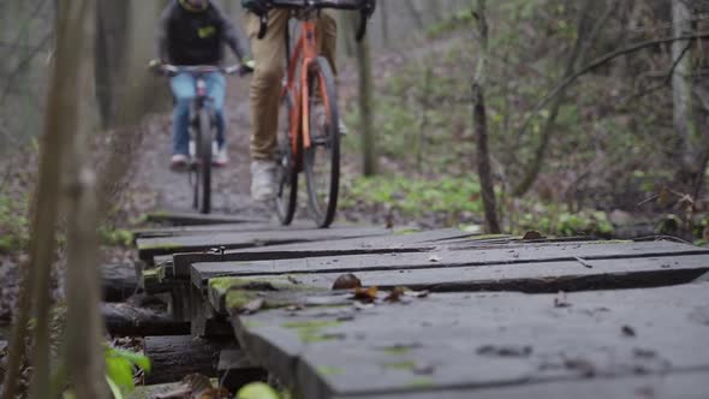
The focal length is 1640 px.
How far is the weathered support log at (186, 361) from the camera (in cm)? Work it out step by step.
Edge pixels: (143, 348), (222, 345)
Physical size ~ 32.2 cm
Size in pixels = sqrt((222 - 143)**2 + (348 - 345)**2) = 79 px
Depth = focal length * physical size / size in pixels = 1640 * 32.2 / 79 = 668.5 cm
